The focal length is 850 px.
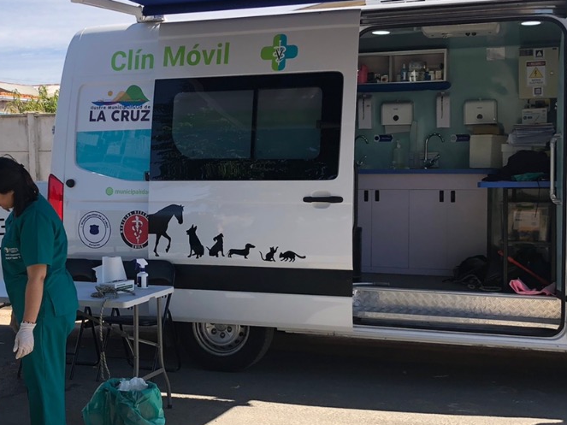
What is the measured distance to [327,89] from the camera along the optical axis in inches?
246

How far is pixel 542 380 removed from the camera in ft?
21.6

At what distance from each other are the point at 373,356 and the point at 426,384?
3.20ft

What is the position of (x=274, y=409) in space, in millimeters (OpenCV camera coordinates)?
(-61, 1328, 5781)

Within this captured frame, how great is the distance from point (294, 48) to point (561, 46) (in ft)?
6.11

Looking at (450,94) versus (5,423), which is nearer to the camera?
(5,423)

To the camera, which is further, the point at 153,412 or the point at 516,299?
the point at 516,299

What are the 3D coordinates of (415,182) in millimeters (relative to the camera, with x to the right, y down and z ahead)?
(1263, -290, 8441)

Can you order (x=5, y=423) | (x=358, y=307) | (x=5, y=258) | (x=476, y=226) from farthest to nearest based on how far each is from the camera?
1. (x=476, y=226)
2. (x=358, y=307)
3. (x=5, y=423)
4. (x=5, y=258)

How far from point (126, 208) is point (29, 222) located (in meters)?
2.32

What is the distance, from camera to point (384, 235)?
8.58 meters

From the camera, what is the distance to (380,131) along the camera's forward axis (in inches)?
352

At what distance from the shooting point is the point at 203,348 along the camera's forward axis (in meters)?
6.62

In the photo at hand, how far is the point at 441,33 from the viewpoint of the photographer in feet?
24.9

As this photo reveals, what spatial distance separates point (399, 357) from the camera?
7.37 meters

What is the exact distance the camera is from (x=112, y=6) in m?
7.13

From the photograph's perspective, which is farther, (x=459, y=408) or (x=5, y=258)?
(x=459, y=408)

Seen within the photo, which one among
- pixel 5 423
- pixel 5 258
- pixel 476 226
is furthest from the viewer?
pixel 476 226

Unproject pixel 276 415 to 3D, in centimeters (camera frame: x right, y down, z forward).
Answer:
(-5, 134, 565)

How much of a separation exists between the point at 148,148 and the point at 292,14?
4.87 feet

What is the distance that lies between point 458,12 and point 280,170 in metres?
1.66

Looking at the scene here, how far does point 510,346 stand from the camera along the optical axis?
5.96 meters

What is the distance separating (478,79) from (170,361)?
414cm
